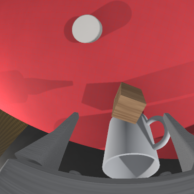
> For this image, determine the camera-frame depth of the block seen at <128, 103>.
~16.3 cm.
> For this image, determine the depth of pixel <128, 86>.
~19.9 cm.
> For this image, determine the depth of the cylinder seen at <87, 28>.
~16.4 cm.
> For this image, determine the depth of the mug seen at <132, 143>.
~15.0 cm.
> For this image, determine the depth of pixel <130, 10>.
~15.5 cm.
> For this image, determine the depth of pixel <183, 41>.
~15.4 cm.
